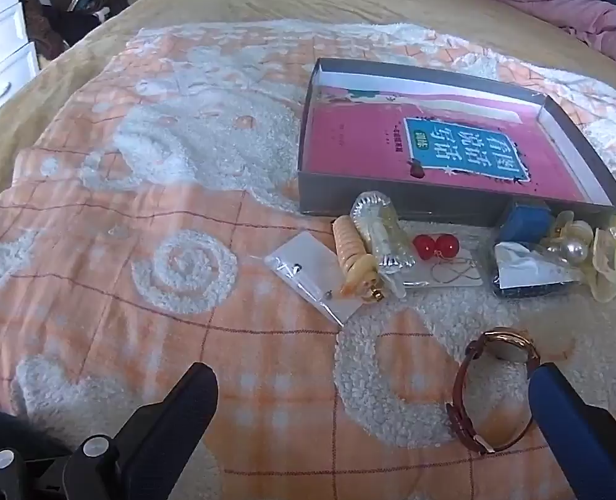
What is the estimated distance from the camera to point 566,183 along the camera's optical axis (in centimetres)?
32.8

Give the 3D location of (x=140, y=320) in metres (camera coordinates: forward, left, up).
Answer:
(0.217, 0.105, -0.041)

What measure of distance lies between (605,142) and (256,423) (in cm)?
55.7

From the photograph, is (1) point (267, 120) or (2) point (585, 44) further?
(2) point (585, 44)

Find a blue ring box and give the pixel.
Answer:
(526, 221)

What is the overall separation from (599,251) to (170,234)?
0.323 meters

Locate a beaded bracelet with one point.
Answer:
[352,254]

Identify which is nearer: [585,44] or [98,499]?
[98,499]

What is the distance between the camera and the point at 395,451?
17.6 centimetres

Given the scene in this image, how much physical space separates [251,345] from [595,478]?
183 millimetres

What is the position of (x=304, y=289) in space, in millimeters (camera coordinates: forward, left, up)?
(221, 2, -23)

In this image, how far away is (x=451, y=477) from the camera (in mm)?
167

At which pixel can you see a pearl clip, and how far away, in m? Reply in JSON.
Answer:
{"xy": [571, 247], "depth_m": 0.237}

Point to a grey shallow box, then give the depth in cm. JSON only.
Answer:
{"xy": [454, 200], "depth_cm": 26.5}

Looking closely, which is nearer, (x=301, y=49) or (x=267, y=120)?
(x=267, y=120)

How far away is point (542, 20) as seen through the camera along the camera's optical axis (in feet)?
3.543

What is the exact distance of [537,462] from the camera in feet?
0.534

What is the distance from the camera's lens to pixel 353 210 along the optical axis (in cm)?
24.3

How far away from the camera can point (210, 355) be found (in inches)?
8.12

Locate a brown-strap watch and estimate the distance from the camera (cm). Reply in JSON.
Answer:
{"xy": [494, 389], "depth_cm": 19.2}

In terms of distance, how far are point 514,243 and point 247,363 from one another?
195 mm

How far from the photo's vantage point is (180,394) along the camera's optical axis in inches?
3.53
